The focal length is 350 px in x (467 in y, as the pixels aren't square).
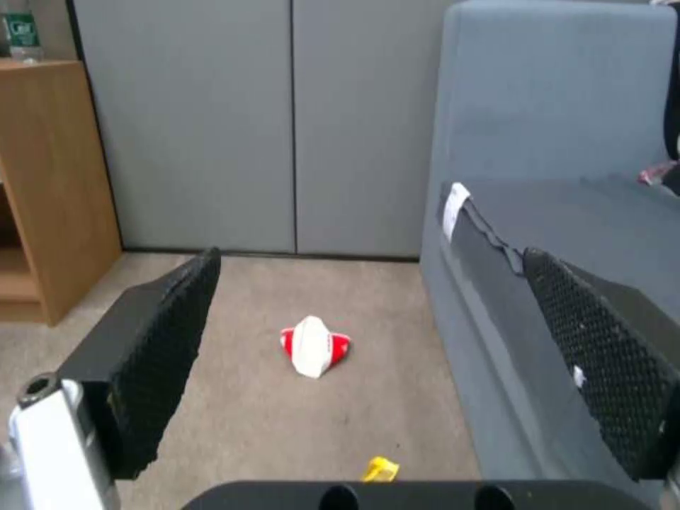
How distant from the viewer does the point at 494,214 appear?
23.11 inches

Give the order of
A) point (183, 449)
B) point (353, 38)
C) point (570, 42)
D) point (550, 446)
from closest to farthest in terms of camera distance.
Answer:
point (550, 446) < point (183, 449) < point (570, 42) < point (353, 38)

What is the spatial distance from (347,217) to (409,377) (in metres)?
0.481

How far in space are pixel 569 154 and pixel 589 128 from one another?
0.059 m

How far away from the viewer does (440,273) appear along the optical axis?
2.734ft

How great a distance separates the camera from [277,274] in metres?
1.091

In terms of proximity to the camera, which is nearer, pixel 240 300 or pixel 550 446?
pixel 550 446

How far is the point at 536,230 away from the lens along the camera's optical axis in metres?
0.537

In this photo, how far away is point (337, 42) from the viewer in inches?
36.95

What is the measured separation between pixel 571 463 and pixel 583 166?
2.215 ft

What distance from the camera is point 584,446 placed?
0.334m

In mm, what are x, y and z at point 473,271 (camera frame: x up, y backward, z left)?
(-21, -589, -227)

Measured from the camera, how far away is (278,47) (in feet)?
3.092

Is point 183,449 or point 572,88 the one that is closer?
point 183,449

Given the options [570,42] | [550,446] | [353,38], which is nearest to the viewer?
[550,446]

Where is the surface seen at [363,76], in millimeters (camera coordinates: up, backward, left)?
(375, -971, -64)

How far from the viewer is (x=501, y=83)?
799 millimetres

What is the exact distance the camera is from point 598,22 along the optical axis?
2.507 feet

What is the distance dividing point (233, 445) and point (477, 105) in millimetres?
759

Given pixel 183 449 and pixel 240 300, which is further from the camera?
pixel 240 300

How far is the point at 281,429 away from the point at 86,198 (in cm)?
74.8

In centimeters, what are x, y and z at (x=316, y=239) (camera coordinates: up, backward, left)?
(3.8, -116.4, 8.0)

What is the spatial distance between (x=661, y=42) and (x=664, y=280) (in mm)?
598
